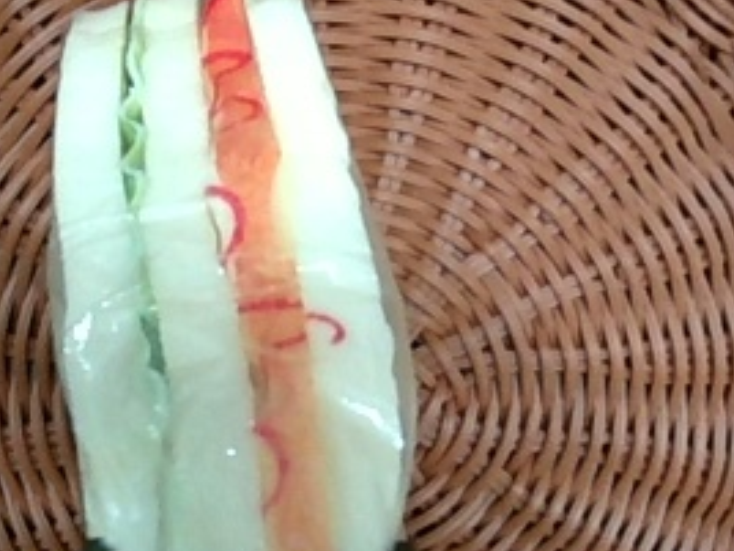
20 in — is the point at (573, 429) closer than that to the camera?
Answer:
yep
2 in — is the sandwich located at (231, 349) closer than that to the camera?
Answer:
nope
9 in — is the point at (343, 152) closer than that to the camera?
Answer:
yep
4 in — is the point at (636, 42) closer than that to the camera?
Answer:
nope
4 in — is the point at (343, 102) closer than that to the camera?
Answer:
nope
